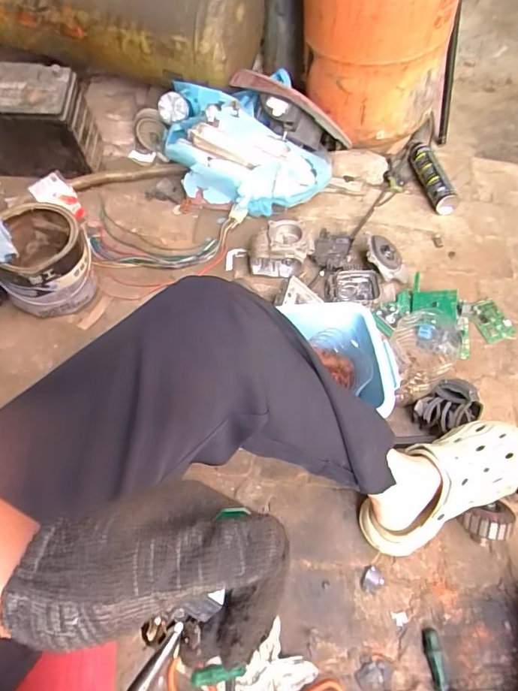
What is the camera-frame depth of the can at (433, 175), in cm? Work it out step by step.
Edge pixels: (413, 145), (450, 214)
Actual span across the view ~ 18.3 cm
Span in the image = sqrt((450 - 413)**2 + (214 - 145)**2) = 78 px
Focal length ~ 460 px
Distance from the camera = focal length * actual span / span in the image = 460 * 18.3 / 78 = 107.9 cm
